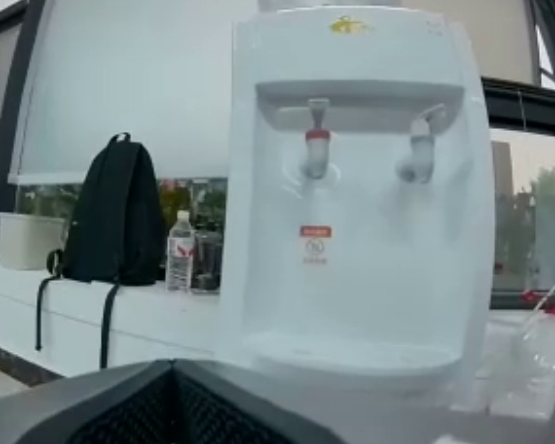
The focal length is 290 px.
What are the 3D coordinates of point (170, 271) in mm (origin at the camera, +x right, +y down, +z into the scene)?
(-285, 139, 758)

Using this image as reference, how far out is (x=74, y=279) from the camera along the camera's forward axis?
751 millimetres

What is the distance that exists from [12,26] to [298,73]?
214.5 centimetres

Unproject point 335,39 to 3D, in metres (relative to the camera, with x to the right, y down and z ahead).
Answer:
(0.080, -0.211, 0.330)

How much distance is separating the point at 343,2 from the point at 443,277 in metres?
0.382

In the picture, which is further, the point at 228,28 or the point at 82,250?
the point at 228,28

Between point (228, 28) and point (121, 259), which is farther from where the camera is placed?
point (228, 28)

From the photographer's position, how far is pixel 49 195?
1.123 meters

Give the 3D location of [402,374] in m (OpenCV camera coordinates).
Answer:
(0.130, 0.147, 0.284)

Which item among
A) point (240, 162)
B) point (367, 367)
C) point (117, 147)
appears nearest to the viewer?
point (367, 367)

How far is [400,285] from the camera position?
34.3 centimetres

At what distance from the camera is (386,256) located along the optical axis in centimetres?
34.7

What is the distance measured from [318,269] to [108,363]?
66.7 centimetres

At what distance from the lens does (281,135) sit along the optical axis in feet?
1.160

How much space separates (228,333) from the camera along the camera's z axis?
31.6 centimetres

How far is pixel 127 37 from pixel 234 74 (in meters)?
1.191

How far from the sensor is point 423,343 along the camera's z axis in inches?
13.15

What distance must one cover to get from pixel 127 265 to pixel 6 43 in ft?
5.979

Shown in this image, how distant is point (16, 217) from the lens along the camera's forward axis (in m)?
0.723

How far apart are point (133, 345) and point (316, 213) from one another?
61.0 centimetres

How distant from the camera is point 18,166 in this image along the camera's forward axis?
108.4 cm

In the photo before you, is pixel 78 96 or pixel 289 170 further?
pixel 78 96

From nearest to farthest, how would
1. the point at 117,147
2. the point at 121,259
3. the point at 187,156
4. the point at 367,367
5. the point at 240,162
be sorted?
1. the point at 367,367
2. the point at 240,162
3. the point at 121,259
4. the point at 117,147
5. the point at 187,156
